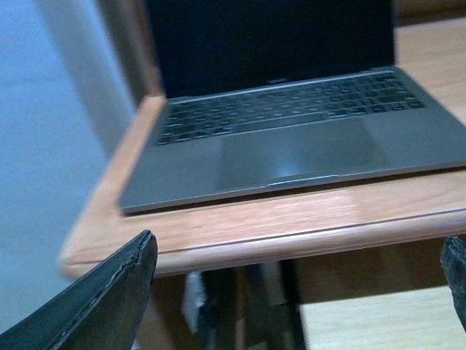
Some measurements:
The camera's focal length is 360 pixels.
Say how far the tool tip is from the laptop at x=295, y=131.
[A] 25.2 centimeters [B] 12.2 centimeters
[A]
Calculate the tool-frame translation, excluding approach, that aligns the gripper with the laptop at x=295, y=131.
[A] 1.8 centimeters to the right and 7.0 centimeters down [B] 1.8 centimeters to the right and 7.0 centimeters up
[A]
